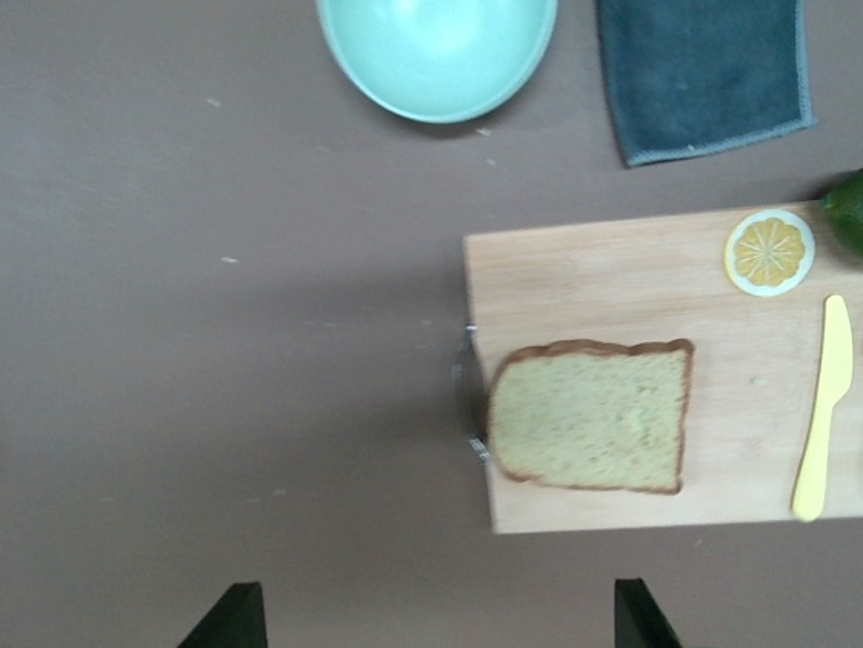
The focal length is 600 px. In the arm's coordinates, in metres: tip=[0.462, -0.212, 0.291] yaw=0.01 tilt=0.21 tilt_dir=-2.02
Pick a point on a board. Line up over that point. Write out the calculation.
Board: pixel (602, 277)
Where the gripper would land: (497, 336)
Error right in the image ≈ 0.074 m
Error up in the image ≈ 0.042 m
Image right, in the arm's axes = (cos(yaw), sin(yaw)) = (cos(0.01), sin(0.01)) = (1.000, 0.010)
Image up, in the arm's axes = (-sin(yaw), cos(yaw)) = (-0.010, 1.000)
Move = error right × image right + error up × image up = 0.074 × (1.000, 0.010) + 0.042 × (-0.010, 1.000) = (0.074, 0.043) m
Goal = tip + move = (0.462, -0.212) + (0.074, 0.043) = (0.536, -0.169) m
Length of the move = √(0.074² + 0.043²) = 0.086 m
Lined up to begin with (within 0.02 m)? 0.086 ≥ 0.02, so no
